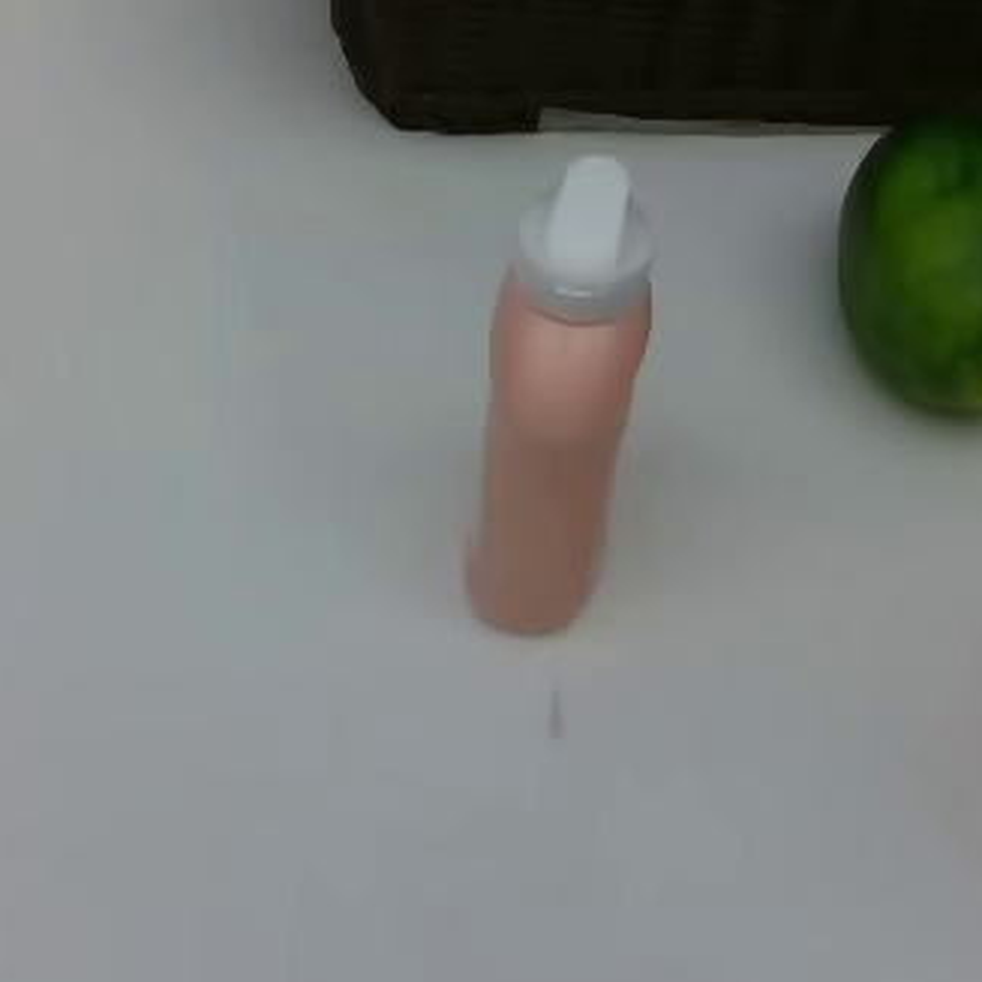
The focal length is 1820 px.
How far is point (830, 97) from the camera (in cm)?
52.9
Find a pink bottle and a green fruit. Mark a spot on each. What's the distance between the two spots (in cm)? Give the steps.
Pink bottle: pixel (575, 301), depth: about 35.0 cm
Green fruit: pixel (968, 235), depth: about 44.4 cm
Gap in the image plane: about 10.5 cm
Depth gap = 44.4 - 35.0 = 9.4 cm
Distance = sqrt(gap in the image plane^2 + depth gap^2) = sqrt(10.5^2 + 9.4^2) = 14.1 cm
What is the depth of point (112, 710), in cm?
41.6
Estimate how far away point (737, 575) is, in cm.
44.8
